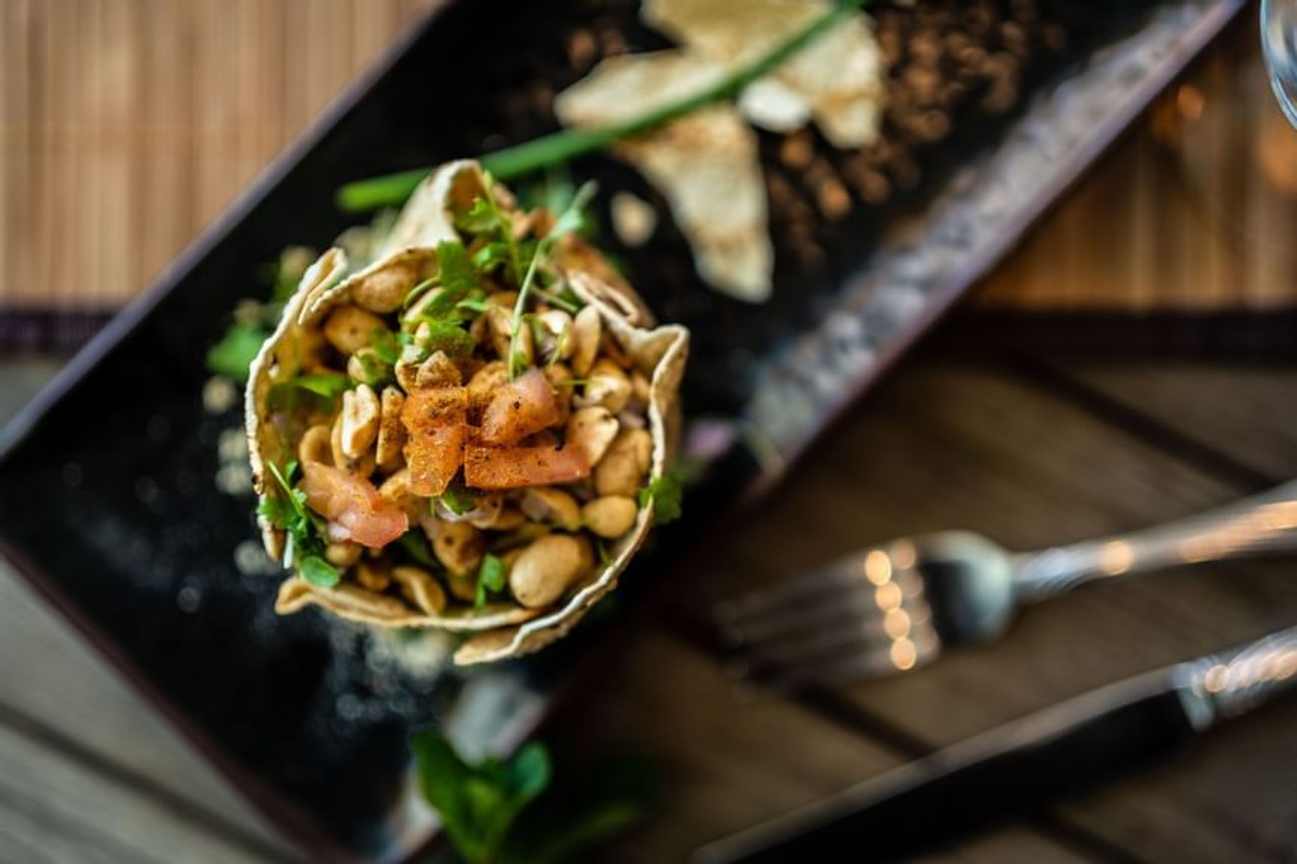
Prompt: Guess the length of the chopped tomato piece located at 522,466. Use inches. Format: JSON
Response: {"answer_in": 0.9}

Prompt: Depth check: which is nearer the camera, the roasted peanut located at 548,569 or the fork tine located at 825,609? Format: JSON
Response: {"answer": "roasted peanut"}

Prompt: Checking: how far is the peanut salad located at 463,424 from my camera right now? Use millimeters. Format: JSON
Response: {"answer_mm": 369}

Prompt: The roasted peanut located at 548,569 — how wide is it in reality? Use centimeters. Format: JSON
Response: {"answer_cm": 1.1}

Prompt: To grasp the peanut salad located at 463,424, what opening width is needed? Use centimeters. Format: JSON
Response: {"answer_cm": 8.6}

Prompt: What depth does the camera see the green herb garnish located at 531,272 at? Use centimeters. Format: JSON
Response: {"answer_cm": 37.8}

